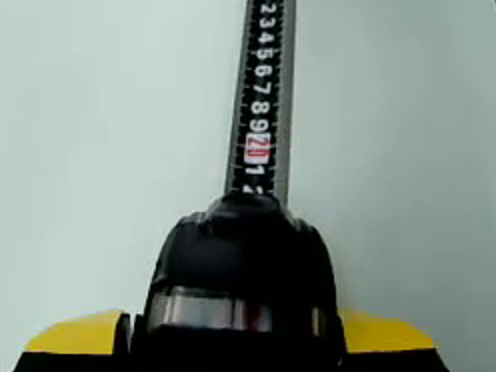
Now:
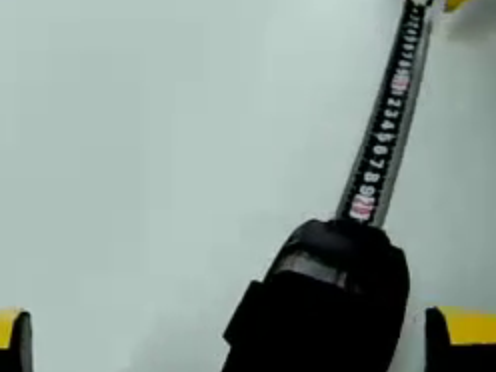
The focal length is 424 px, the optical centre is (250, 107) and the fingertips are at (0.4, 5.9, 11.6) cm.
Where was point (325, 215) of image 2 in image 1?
[205, 196]
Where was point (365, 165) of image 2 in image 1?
[249, 93]
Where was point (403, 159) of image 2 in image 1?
[294, 73]
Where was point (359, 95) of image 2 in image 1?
[229, 11]
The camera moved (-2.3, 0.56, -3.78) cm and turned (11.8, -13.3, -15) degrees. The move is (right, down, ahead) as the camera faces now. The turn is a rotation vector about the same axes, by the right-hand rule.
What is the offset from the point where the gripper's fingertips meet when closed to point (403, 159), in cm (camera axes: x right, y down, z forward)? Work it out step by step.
Match in image 1: (294, 73)
Lens distortion: too large to triangulate
Depth ≈ 23.8 cm
Right of the camera ≈ 9.0 cm
Down from the camera ≈ 3.1 cm
From the fingertips = (right, down, depth) - fingertips = (9.0, 3.1, 23.8) - (0.4, 5.9, 11.6) = (8.6, -2.8, 12.2) cm
Between the fingers? no
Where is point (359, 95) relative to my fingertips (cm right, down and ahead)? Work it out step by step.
Match in image 1: (229, 11)
Lens distortion: too large to triangulate
Depth ≈ 27.5 cm
Right of the camera = (x - centre x) × depth / focal length = (359 - 250) × 27.5 / 424 = 7.1 cm
Down from the camera = (y - centre y) × depth / focal length = (95 - 107) × 27.5 / 424 = -0.8 cm
From the fingertips = (right, down, depth) - fingertips = (7.1, -0.8, 27.5) - (0.4, 5.9, 11.6) = (6.7, -6.7, 15.9) cm
Between the fingers? no
